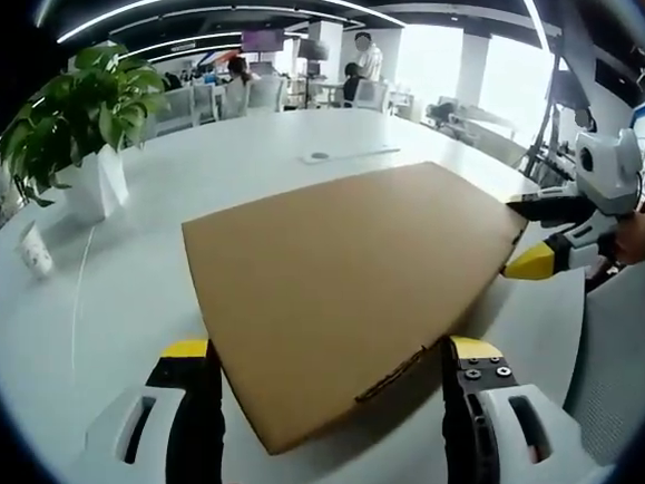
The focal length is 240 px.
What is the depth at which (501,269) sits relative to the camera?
0.15 m

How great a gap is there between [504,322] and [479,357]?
0.19 m

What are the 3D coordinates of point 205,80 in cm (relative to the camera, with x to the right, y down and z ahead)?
(-238.8, -321.9, 350.5)

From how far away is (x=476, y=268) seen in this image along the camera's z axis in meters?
0.14

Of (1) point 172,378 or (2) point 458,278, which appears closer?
(1) point 172,378

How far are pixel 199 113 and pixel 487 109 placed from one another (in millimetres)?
4771

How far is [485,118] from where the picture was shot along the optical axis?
10.288ft

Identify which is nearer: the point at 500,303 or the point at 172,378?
the point at 172,378

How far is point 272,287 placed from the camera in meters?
0.12

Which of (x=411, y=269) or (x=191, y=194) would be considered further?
(x=191, y=194)

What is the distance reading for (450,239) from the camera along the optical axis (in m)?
0.17

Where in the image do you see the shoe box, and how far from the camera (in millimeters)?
(342,281), 131 millimeters

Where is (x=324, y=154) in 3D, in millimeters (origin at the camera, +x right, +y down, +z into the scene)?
(4, -200, 515)

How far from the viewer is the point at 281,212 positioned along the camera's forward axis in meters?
0.18

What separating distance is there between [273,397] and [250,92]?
7.753 feet

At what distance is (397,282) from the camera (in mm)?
132

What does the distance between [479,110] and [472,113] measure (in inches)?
6.36

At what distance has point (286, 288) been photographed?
124 millimetres
